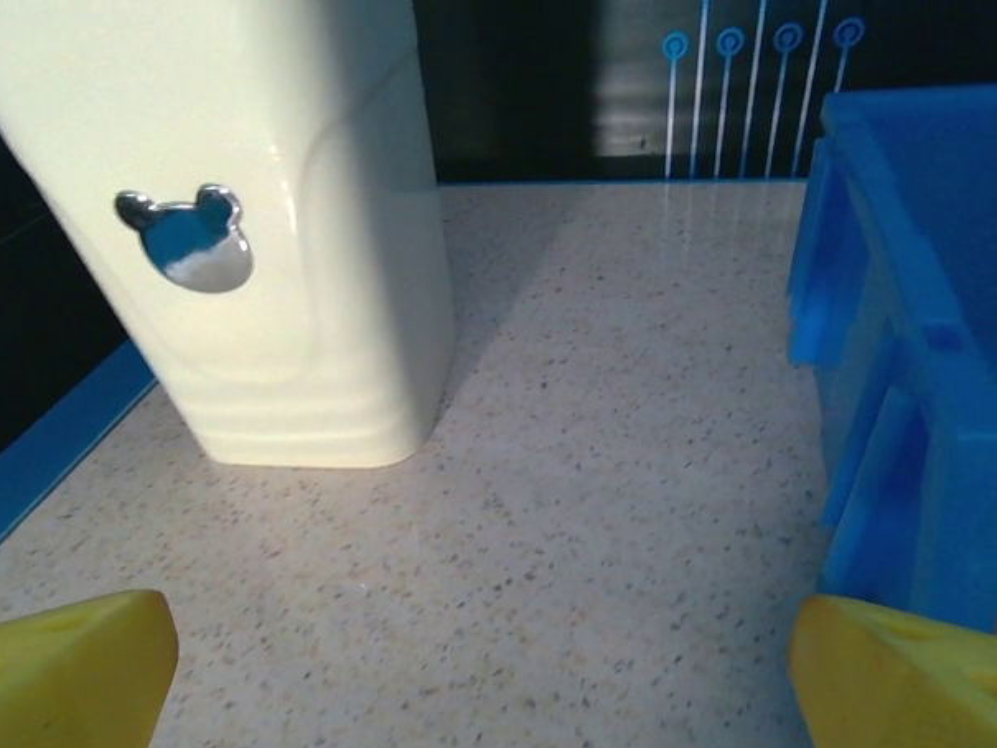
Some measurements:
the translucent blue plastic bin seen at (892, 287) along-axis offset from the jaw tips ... 4 in
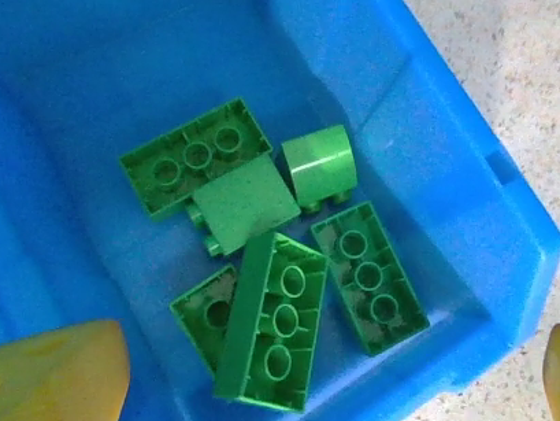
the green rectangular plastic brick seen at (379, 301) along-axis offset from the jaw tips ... 5 in
